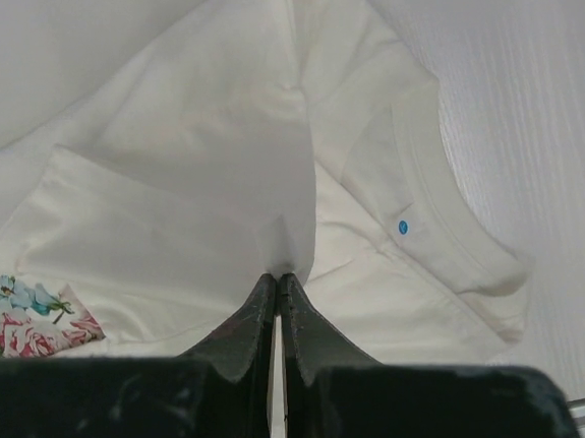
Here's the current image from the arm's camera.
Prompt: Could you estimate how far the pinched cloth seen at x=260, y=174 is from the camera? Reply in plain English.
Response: Looking through the camera, the pinched cloth seen at x=260, y=174 is about 10.3 in away.

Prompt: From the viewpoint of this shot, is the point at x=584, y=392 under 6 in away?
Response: no

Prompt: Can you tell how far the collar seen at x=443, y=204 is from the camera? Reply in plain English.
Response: The camera sees the collar seen at x=443, y=204 at a depth of 10.1 in.

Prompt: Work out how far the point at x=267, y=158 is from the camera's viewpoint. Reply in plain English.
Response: The range from the camera to the point at x=267, y=158 is 10.2 in.

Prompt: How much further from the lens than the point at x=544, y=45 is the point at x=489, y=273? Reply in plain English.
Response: From the camera, the point at x=489, y=273 is more distant than the point at x=544, y=45 by 1.5 in.

